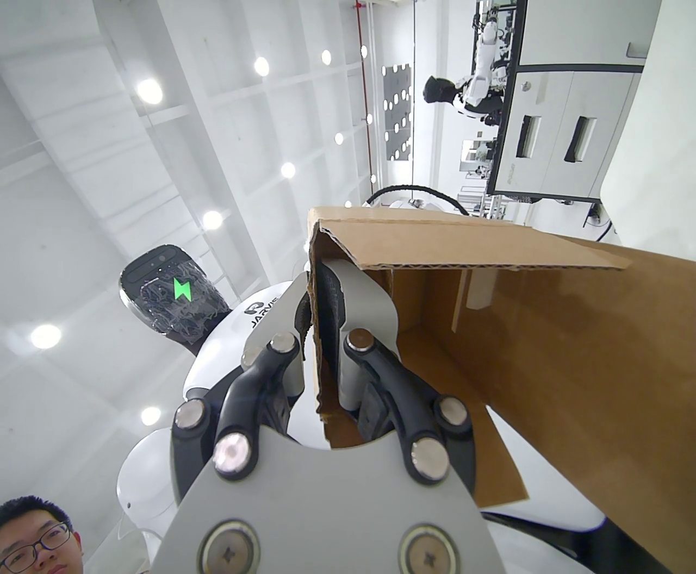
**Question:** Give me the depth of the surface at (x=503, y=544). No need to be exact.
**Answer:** The surface at (x=503, y=544) sits about 0.3 m away.

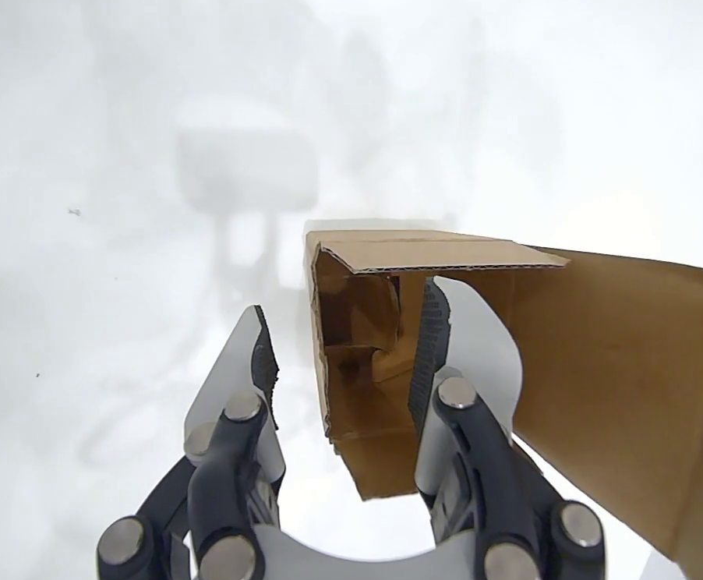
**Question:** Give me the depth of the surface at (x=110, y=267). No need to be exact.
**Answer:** The surface at (x=110, y=267) sits about 0.2 m away.

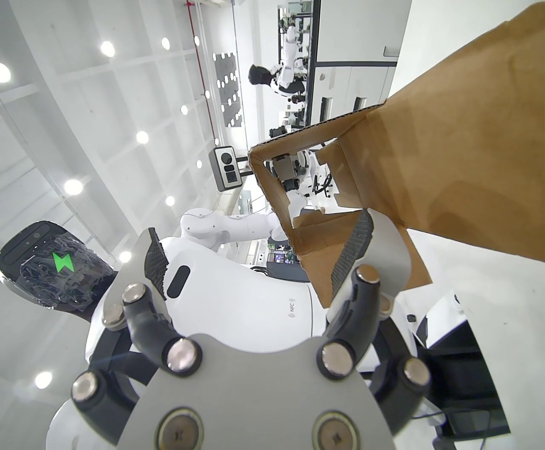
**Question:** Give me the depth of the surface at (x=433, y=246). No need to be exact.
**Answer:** The surface at (x=433, y=246) sits about 0.3 m away.

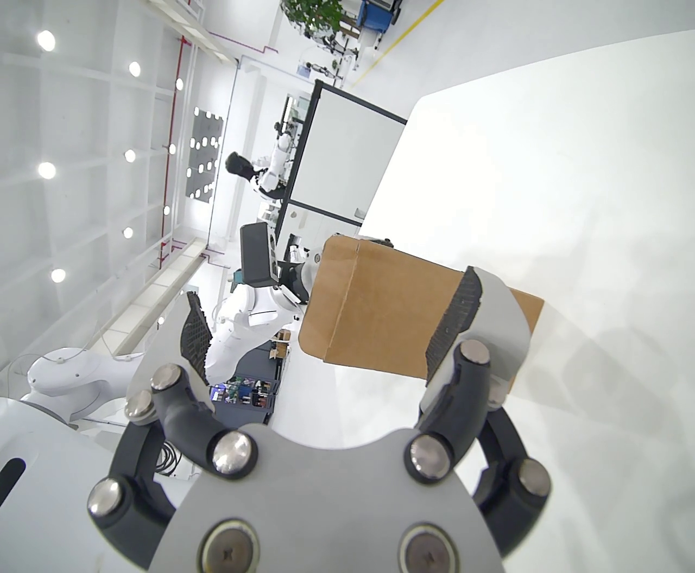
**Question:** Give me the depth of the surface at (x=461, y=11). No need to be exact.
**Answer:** The surface at (x=461, y=11) sits about 1.9 m away.

